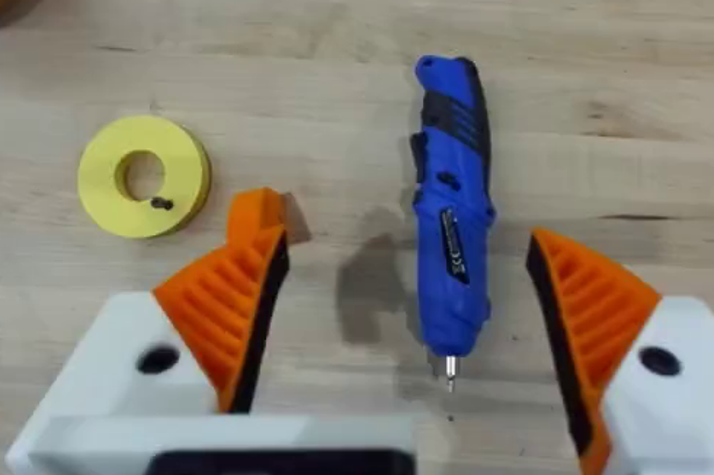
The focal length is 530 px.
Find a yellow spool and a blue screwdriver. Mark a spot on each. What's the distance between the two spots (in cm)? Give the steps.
Yellow spool: at (128, 217), depth ~ 37.7 cm
Blue screwdriver: at (451, 144), depth ~ 35.8 cm
Gap in the image plane ~ 23.2 cm
Depth gap = 37.7 - 35.8 = 1.9 cm
Total distance = sqrt(gap in the image plane**2 + depth gap**2) = sqrt(23.2**2 + 1.9**2) = 23.3 cm
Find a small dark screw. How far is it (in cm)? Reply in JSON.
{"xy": [160, 204], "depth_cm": 36.5}
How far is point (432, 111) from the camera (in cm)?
36.5
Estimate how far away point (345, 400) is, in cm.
37.9
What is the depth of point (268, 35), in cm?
40.5
